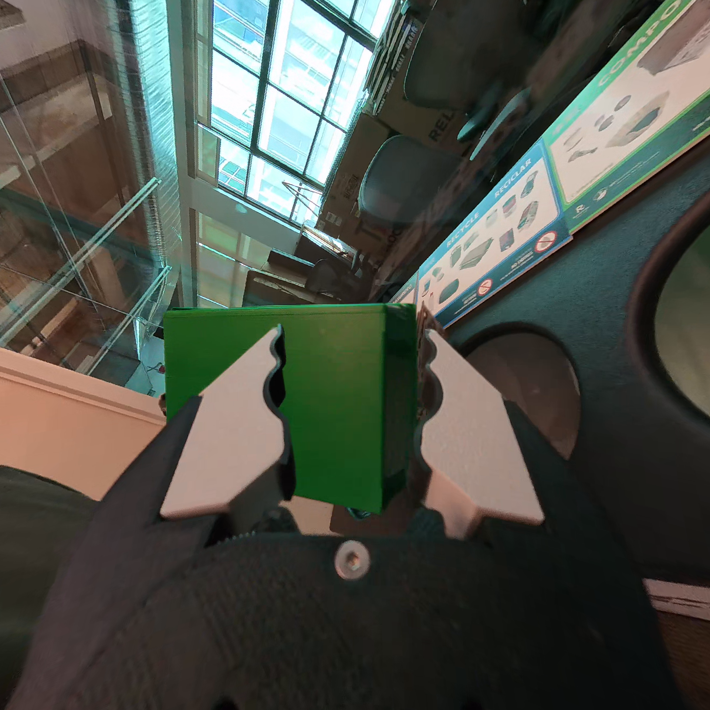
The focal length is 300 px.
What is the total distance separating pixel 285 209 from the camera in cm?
422.5

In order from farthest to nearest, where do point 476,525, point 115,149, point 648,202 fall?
point 115,149 → point 648,202 → point 476,525

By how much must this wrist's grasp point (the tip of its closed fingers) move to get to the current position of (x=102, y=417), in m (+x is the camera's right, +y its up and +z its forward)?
(-0.798, -0.211, 0.788)

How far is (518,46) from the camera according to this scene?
1.286 m

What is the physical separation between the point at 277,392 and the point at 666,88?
419mm

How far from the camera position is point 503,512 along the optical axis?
6.1cm

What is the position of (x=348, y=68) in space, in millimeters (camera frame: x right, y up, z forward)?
(-63, 2775, 2890)

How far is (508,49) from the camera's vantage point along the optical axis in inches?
51.12

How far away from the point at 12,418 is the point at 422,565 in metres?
1.290

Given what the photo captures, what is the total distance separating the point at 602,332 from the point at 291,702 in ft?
0.973

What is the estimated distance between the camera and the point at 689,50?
254 mm

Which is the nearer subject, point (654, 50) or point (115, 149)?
point (654, 50)

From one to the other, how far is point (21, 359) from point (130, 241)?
132.03 inches

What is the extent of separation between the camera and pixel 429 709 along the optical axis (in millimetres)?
37

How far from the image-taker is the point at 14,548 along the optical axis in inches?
10.00

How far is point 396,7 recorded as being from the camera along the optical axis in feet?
6.877

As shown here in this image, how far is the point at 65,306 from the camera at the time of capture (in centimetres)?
302.8

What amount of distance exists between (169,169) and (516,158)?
399.3cm

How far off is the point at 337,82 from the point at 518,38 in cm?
236.8

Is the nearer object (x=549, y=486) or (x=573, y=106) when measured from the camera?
(x=549, y=486)

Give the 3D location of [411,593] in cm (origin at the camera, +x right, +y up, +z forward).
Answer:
(0.9, -3.7, 4.6)

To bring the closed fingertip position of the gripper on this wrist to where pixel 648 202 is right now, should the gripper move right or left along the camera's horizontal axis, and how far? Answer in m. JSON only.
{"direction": "right", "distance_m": 0.240}

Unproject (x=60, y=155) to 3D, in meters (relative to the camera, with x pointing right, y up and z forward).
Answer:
(-2.422, 1.642, 2.452)

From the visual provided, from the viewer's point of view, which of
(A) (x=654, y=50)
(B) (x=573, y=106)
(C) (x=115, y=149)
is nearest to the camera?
(A) (x=654, y=50)

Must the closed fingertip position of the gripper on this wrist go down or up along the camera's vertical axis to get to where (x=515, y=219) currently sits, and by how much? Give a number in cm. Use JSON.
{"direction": "up", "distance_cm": 16.3}

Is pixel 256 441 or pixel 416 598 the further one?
pixel 256 441

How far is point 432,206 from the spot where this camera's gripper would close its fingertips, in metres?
0.692
